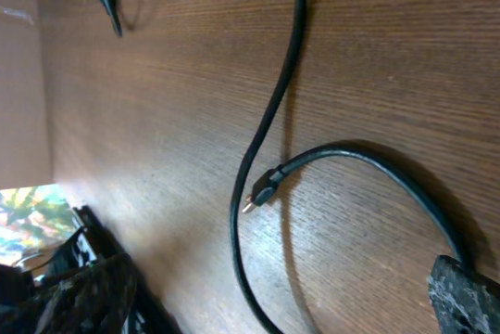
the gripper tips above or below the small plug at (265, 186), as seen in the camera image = Below.
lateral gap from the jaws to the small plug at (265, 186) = 0.4 inches left.
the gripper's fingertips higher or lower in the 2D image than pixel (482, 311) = Higher.
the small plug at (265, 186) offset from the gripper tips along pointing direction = 3.1 inches.
